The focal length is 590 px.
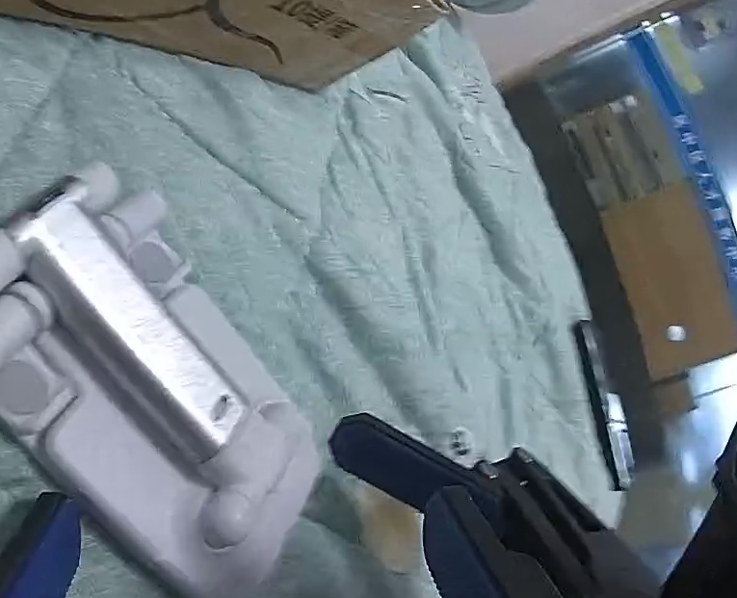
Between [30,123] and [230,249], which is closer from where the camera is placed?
[30,123]

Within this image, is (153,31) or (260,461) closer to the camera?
(260,461)

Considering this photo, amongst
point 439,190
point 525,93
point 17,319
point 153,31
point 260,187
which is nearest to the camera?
point 17,319

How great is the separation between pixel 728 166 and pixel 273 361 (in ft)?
8.221

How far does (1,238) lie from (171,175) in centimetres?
8.1

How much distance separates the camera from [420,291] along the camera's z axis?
292mm

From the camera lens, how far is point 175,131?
0.188m

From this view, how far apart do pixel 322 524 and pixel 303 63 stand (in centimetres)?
19.0

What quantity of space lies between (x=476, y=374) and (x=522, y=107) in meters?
2.461

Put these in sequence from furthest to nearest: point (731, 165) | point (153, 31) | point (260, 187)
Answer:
point (731, 165)
point (260, 187)
point (153, 31)

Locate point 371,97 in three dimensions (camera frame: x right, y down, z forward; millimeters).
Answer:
(5, -116, 329)

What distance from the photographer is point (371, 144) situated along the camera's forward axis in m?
0.308

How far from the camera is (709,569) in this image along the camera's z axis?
0.127m

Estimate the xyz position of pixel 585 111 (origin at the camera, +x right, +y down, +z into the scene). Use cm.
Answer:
(96.8, -81.1, 237.6)

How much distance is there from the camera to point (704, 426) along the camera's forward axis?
2171 mm

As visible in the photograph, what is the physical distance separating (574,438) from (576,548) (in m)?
0.290

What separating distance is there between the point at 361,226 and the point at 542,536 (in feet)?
0.520

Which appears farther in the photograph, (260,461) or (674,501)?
(674,501)

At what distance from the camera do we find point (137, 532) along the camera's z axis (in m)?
0.116

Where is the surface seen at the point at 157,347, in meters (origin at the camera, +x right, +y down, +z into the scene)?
(-0.046, 0.011, 0.125)

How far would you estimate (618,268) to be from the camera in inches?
92.83

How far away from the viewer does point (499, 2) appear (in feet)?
1.962

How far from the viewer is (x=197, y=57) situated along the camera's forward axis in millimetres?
212
